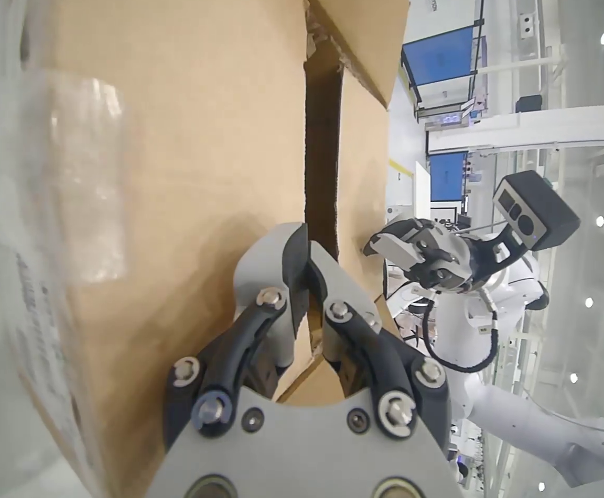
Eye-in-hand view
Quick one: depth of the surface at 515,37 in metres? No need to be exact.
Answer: approximately 3.9 m
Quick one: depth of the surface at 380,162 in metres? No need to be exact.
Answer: approximately 0.3 m
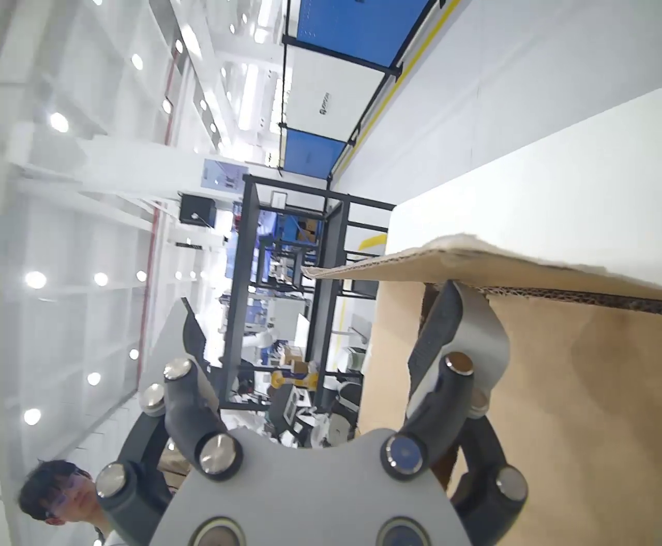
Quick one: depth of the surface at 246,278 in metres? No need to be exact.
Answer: approximately 0.9 m
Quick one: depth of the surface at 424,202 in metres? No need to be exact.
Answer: approximately 0.6 m
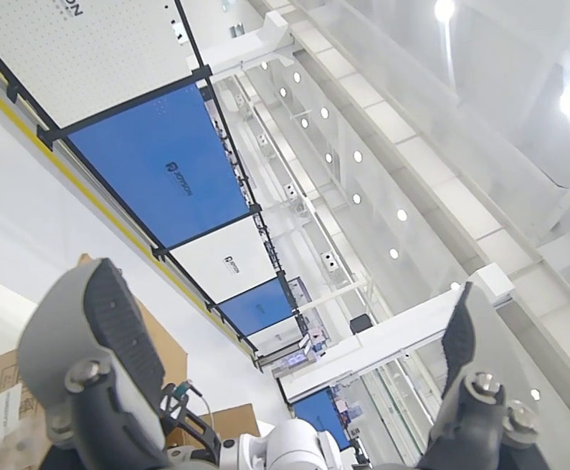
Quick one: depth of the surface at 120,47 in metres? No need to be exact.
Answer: approximately 2.1 m
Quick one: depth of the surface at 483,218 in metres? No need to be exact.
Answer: approximately 5.6 m
